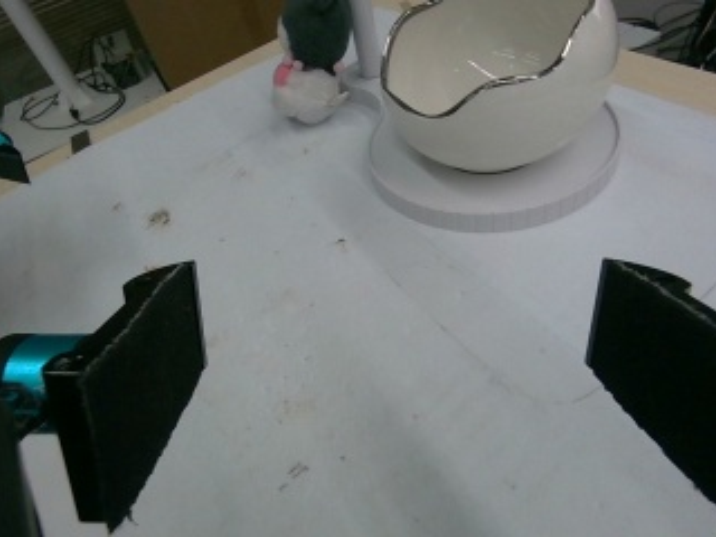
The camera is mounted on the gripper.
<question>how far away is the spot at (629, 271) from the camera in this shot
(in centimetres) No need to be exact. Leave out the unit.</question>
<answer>9</answer>
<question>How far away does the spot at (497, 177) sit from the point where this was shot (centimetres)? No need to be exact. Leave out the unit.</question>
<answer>30</answer>
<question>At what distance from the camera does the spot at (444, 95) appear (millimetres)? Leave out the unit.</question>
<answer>334</answer>
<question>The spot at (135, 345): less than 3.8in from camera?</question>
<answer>Yes</answer>
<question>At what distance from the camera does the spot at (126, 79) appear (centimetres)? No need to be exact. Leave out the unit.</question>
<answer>192</answer>
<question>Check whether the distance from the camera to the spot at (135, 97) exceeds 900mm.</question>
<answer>Yes</answer>
